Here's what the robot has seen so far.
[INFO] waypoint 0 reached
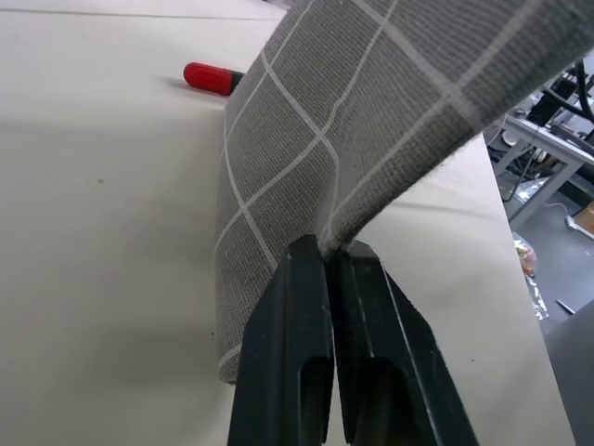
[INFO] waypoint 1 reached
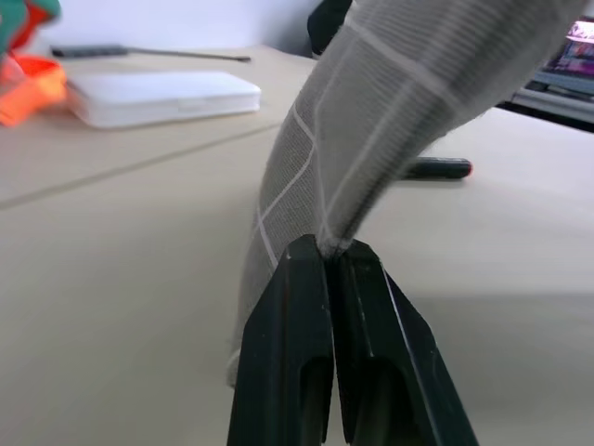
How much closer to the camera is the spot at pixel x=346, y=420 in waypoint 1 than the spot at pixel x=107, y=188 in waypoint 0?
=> 8.4 cm
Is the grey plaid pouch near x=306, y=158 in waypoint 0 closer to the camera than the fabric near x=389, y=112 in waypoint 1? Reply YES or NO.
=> NO
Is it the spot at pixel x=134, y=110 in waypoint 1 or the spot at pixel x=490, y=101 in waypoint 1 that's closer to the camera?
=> the spot at pixel x=490, y=101 in waypoint 1
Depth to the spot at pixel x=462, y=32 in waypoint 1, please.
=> 6.7 cm
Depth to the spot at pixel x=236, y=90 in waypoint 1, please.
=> 38.3 cm
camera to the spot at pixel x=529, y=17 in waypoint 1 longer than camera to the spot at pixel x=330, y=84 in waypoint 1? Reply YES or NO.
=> NO
